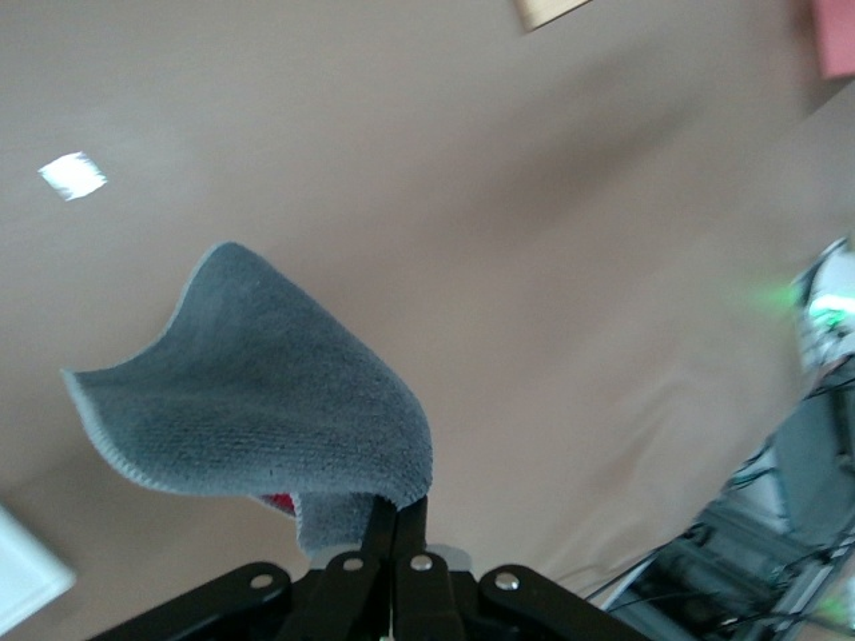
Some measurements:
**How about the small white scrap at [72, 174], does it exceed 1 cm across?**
Yep

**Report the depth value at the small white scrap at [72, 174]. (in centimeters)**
43.8

